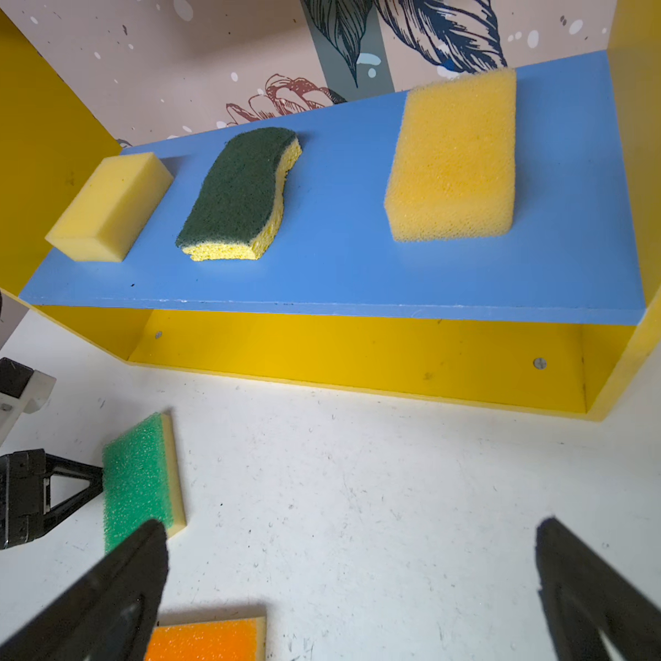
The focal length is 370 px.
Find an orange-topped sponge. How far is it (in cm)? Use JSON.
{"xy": [233, 639], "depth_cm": 26.8}
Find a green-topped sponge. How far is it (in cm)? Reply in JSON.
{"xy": [237, 212], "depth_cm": 25.9}
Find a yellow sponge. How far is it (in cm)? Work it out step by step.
Pixel: (450, 194)
Endpoints: (395, 154), (514, 156)
Span in the image = sqrt((514 - 395)^2 + (156 - 154)^2) = 119 px
Real span ≈ 6.8 cm
Depth = focal length * real span / span in the image = 370 * 6.8 / 119 = 21.1 cm
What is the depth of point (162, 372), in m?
0.446
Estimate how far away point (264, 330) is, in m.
0.411
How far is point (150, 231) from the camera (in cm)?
33.2
